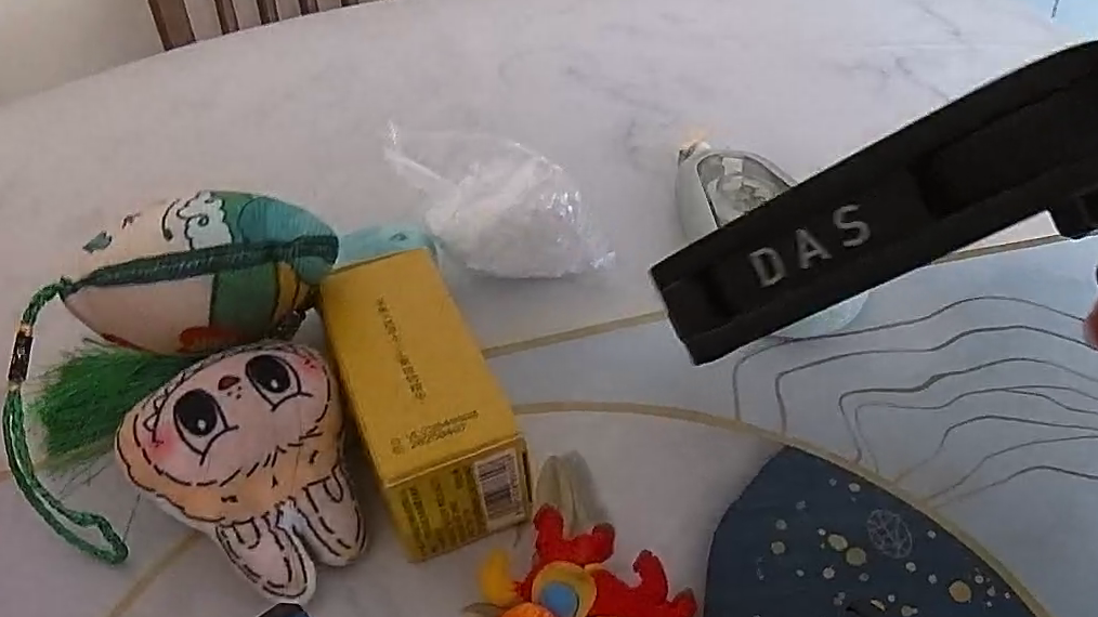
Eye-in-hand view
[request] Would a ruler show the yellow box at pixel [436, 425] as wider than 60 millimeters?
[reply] no
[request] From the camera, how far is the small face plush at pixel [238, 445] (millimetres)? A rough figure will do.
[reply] 158 millimeters
